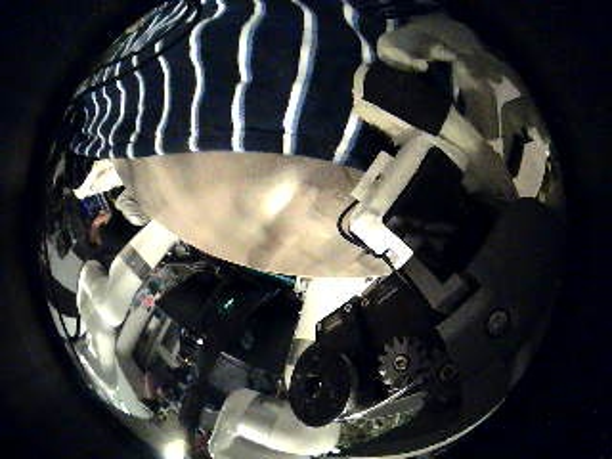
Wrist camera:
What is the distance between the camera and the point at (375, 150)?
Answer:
Roughly 6.9 cm from the viewpoint.
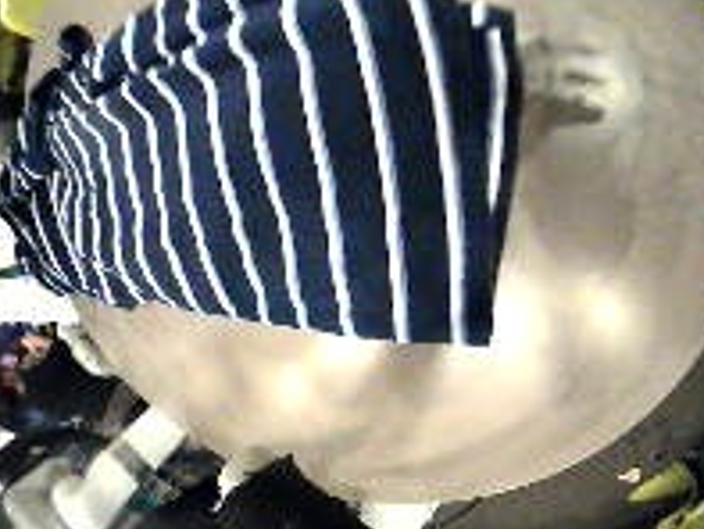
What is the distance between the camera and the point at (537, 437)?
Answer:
Roughly 15.6 cm from the viewpoint.
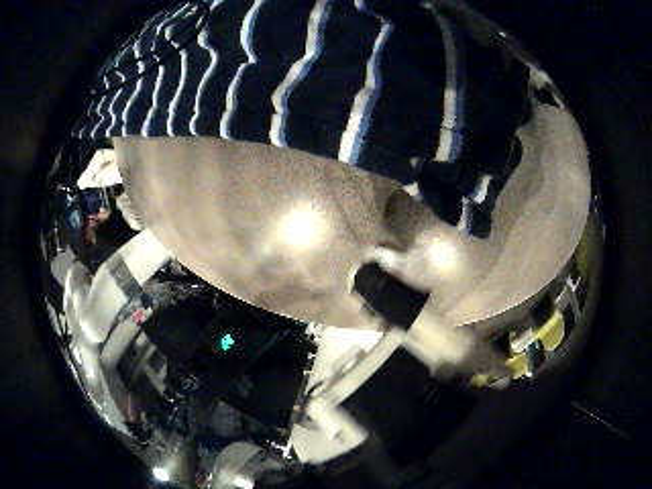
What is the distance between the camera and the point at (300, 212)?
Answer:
Roughly 7.5 cm from the viewpoint.
